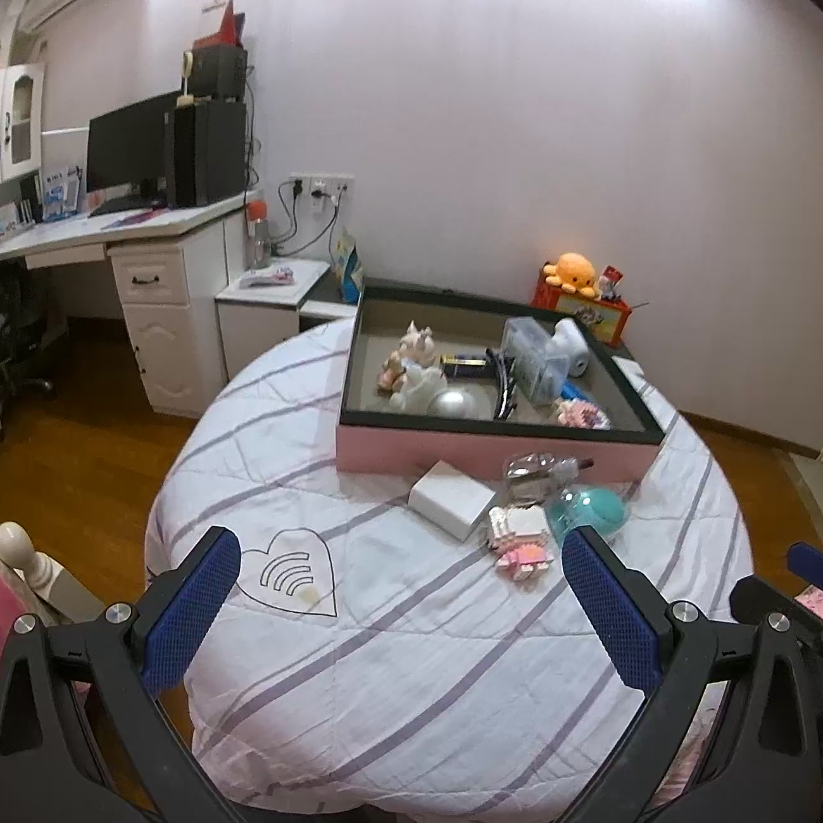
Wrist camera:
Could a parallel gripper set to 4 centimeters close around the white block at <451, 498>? Nope
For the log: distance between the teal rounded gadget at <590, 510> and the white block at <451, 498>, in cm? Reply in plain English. distance from the teal rounded gadget at <590, 510> to the white block at <451, 498> is roughly 10.6 centimeters
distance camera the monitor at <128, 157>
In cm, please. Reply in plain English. The image puts the monitor at <128, 157> at a depth of 99.0 centimeters.
